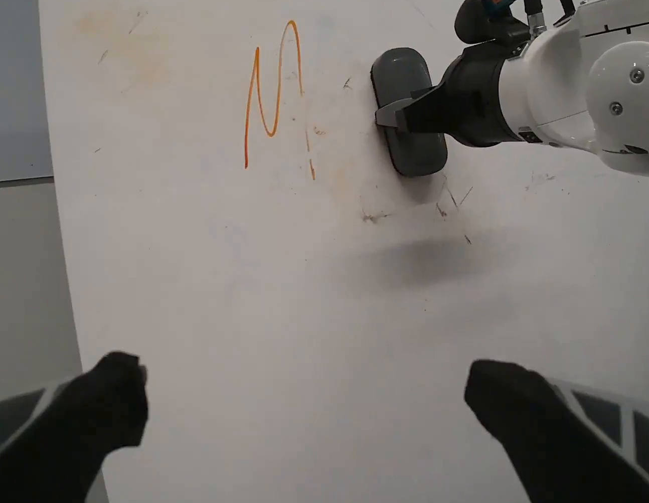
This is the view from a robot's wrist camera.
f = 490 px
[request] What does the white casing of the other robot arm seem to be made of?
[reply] It seems to be made of hard, smooth plastic.
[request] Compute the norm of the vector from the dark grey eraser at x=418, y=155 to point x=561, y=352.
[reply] 31.9 cm
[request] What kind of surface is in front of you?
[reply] A smudged white board
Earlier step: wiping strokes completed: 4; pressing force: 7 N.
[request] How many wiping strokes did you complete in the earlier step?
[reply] I completed 4 wiping strokes.
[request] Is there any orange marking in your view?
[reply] Yes, there is an orange squiggly line.
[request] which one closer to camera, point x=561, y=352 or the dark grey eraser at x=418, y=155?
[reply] The dark grey eraser at x=418, y=155
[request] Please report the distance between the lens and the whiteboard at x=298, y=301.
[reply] 42.1 cm
